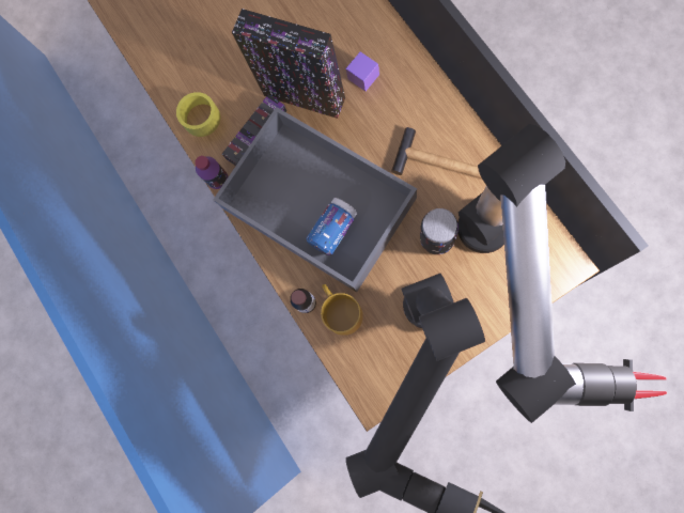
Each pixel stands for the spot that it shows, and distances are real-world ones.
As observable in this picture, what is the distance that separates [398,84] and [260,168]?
38.9 centimetres

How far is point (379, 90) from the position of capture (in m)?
1.521

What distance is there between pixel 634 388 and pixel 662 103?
1659mm

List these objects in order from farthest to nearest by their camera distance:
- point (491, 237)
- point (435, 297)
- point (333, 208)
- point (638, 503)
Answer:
point (638, 503) → point (333, 208) → point (491, 237) → point (435, 297)

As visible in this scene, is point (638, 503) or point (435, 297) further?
point (638, 503)

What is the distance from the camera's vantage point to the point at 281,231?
1.477 meters

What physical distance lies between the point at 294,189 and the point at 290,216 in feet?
0.215

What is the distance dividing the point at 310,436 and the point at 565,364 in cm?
134.1

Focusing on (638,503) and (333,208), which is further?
(638,503)

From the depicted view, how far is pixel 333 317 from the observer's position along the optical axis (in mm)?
1424

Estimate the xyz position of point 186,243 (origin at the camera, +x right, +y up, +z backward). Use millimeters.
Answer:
(-595, 51, -2428)

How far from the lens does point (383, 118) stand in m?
1.507

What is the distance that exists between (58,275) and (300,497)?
4.099ft

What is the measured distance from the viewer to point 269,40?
4.112ft

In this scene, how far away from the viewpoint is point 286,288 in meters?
1.453

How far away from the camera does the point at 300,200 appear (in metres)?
1.486

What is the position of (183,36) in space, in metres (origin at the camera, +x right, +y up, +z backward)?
(-0.401, 0.555, -1.604)

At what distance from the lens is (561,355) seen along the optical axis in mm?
2203

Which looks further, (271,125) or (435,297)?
(271,125)

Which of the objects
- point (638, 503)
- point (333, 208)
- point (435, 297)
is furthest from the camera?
point (638, 503)

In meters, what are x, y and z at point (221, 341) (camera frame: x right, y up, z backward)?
(-0.444, -0.314, -2.341)

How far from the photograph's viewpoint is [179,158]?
2498mm

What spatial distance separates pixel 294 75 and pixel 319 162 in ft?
0.733
